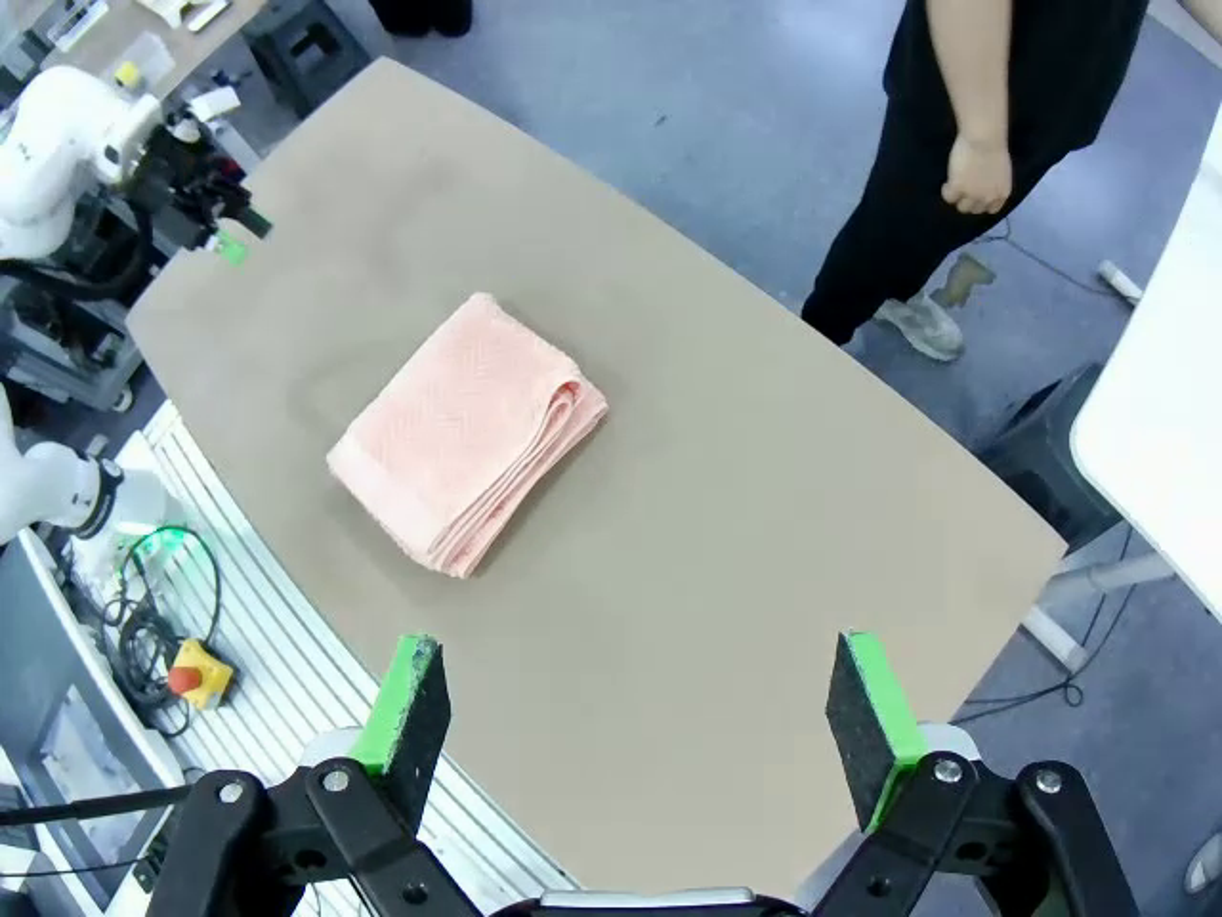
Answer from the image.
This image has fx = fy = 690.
Query: Let me know whether the towel exceeds 6 inches in width.
Result: Yes.
Query: Find the distance between the towel and the camera. I need it in inches.
Result: 27.1 inches.
